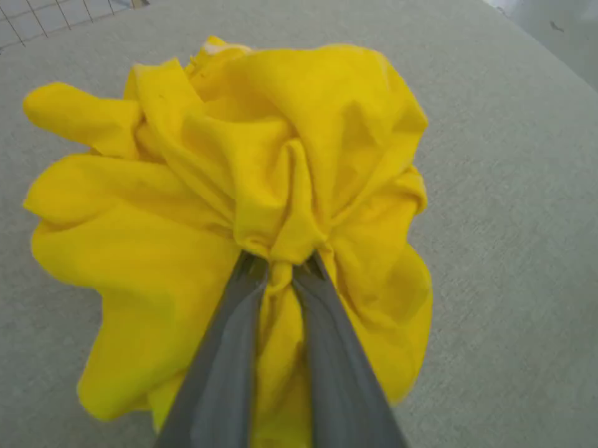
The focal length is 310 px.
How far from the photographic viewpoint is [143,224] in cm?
9.3

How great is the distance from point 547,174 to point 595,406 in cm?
16.9

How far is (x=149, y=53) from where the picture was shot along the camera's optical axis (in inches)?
8.75

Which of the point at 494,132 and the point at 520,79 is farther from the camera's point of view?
the point at 520,79

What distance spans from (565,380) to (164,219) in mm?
256

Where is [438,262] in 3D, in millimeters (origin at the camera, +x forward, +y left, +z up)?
(201, -88, -24)

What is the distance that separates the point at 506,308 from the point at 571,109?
0.237 metres

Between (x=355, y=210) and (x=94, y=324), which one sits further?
(x=94, y=324)

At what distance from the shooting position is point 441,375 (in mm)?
177

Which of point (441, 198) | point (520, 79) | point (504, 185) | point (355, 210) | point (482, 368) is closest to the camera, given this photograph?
point (355, 210)

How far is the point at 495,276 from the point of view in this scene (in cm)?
20.9

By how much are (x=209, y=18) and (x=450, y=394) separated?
0.331m

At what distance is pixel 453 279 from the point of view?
0.200 m

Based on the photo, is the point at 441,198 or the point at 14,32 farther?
the point at 14,32

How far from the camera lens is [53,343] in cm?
13.1

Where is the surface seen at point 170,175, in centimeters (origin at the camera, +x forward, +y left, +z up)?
(9.6, 4.2, 1.6)

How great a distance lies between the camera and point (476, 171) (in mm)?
239

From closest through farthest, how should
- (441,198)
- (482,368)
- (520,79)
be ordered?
(482,368), (441,198), (520,79)

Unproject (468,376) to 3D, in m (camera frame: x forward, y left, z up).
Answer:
(0.181, -0.095, -0.086)

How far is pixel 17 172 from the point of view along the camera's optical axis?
0.519ft

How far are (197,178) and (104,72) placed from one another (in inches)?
7.27

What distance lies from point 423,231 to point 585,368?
14.0cm

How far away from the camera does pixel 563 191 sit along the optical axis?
259mm
